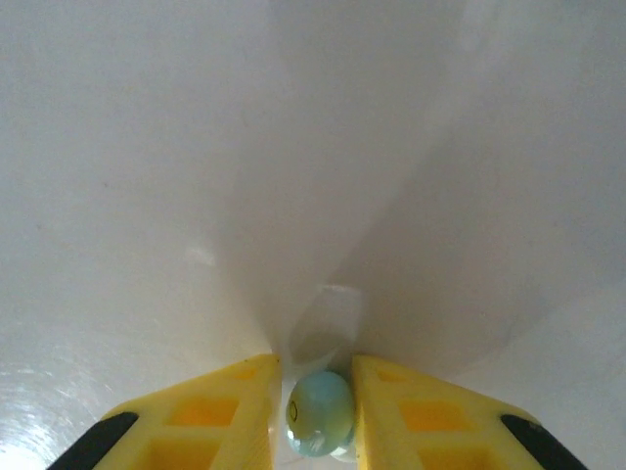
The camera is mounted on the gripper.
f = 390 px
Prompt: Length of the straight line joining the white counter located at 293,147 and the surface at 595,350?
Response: 0.077m

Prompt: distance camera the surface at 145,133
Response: 0.068m

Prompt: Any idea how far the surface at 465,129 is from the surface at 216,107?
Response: 0.041m

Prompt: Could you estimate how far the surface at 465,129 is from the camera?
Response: 0.063m

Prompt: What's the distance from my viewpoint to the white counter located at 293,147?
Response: 0.067m

